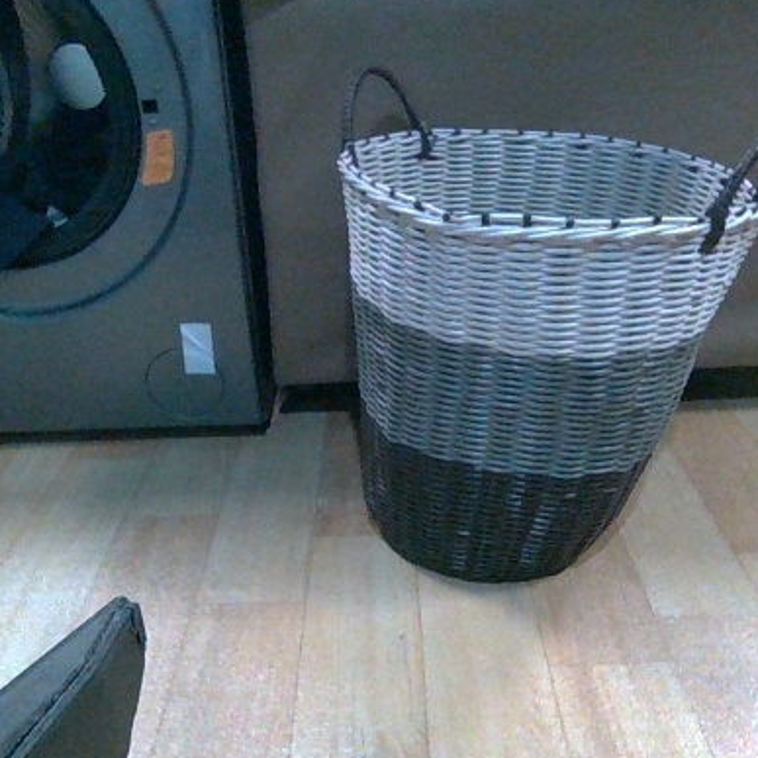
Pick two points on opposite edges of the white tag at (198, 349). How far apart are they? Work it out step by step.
True size: about 6.8 cm
Endpoints: (196, 324), (200, 375)
Size in pixels = sqrt((200 - 196)^2 + (375 - 324)^2) = 51 px
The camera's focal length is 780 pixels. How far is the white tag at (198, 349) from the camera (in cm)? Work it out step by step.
Distance from the camera = focal length * true size / size in pixels = 780 * 6.8 / 51 = 104.0 cm
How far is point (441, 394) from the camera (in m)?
0.756
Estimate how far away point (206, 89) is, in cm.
86.1
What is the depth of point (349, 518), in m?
0.975
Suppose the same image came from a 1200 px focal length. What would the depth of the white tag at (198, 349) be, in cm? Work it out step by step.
Distance from the camera = focal length * true size / size in pixels = 1200 * 6.8 / 51 = 160.0 cm
